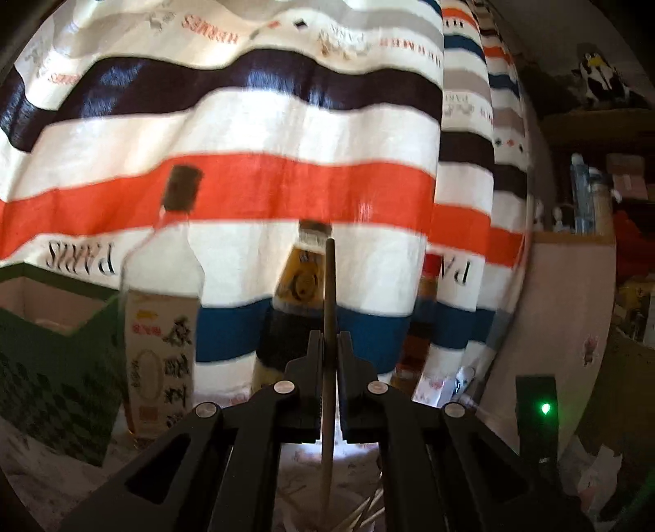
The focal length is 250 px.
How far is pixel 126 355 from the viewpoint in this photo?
13.6 centimetres

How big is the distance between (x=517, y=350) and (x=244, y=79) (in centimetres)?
51.5

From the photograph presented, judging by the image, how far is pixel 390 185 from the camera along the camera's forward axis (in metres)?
0.217

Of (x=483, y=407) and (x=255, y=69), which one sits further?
(x=483, y=407)

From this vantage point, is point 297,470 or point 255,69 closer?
point 255,69

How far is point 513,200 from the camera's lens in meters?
0.334

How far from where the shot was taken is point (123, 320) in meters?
0.136

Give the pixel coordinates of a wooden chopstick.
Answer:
(328, 287)

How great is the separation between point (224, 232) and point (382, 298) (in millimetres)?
153

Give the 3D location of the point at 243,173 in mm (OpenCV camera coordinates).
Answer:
(-73, -88, 201)

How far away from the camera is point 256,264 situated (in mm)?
228

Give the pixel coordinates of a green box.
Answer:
[53, 352]

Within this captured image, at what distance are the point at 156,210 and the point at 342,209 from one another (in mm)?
175

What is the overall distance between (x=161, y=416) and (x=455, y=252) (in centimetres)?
39.1

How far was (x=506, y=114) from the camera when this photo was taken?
0.330 metres

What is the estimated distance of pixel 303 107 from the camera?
0.702 feet

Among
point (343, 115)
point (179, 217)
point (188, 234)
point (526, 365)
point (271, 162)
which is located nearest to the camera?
point (179, 217)

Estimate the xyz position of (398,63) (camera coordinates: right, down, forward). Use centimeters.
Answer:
(8.3, -24.1, 20.4)

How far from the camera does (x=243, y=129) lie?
0.192 metres

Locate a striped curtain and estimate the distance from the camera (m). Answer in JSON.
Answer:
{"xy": [246, 123], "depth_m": 0.191}
